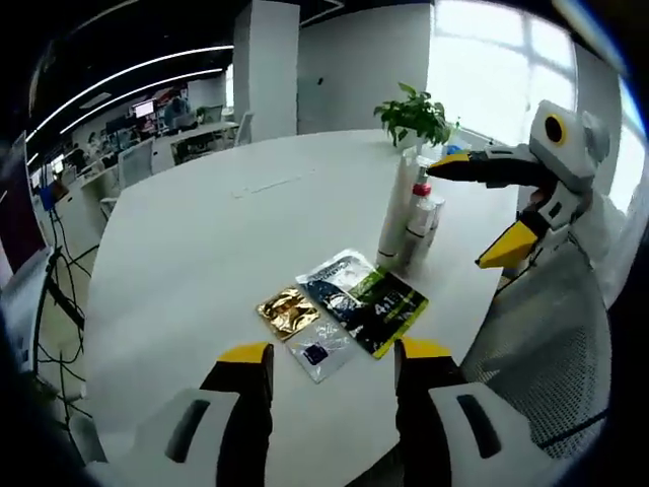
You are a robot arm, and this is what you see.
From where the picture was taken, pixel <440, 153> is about 108.4 centimeters away.
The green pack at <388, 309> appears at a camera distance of 26.9 centimeters.
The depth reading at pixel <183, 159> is 258.8 centimeters.
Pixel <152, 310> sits 23.5 centimeters from the camera.
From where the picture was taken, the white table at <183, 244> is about 35.8 centimeters away.
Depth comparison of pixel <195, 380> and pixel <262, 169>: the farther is pixel <262, 169>.
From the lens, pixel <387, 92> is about 219.6 centimeters away.
